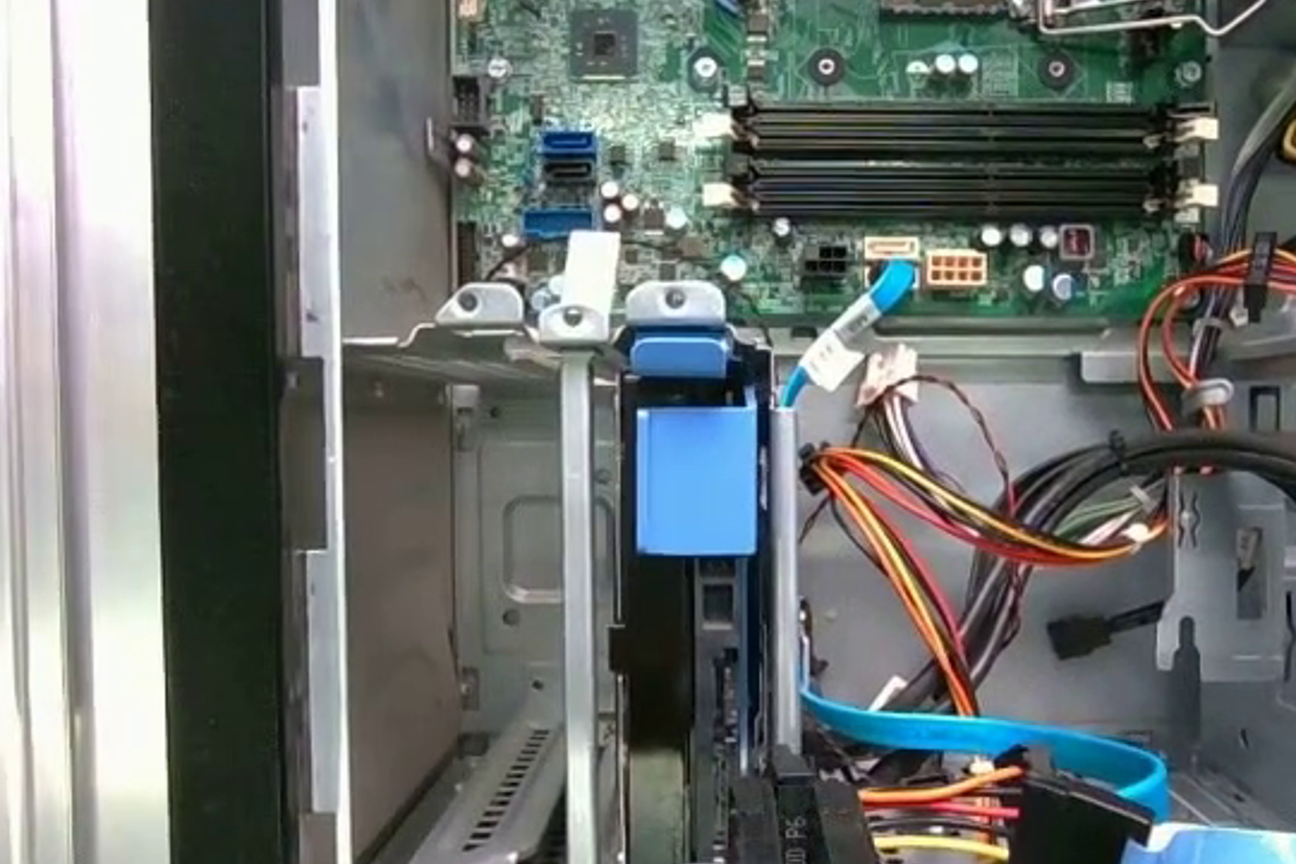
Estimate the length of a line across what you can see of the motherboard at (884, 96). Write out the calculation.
Physical span: about 24.2 cm
Opposite edges: (456, 96), (1206, 96)
Span in the image = 1206 - 456 = 750 px
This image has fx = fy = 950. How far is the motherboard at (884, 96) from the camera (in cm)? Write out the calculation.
Depth = focal length * physical span / span in the image = 950 * 24.2 / 750 = 30.7 cm
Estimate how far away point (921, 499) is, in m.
0.256
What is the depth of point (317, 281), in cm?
15.6
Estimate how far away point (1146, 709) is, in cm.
33.0
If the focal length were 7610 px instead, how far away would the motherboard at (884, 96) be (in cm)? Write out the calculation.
Depth = focal length * physical span / span in the image = 7610 * 24.2 / 750 = 245.5 cm
